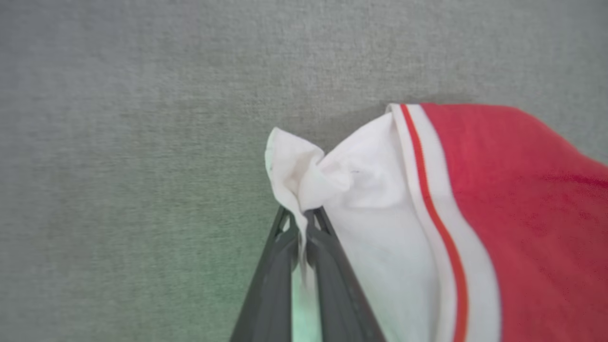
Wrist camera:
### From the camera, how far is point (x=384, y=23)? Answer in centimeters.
15.0

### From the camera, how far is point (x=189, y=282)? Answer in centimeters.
12.7

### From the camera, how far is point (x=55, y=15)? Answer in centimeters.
12.5

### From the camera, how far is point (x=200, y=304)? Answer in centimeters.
12.8

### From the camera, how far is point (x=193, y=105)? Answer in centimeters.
13.1

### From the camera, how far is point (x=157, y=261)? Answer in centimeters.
12.6

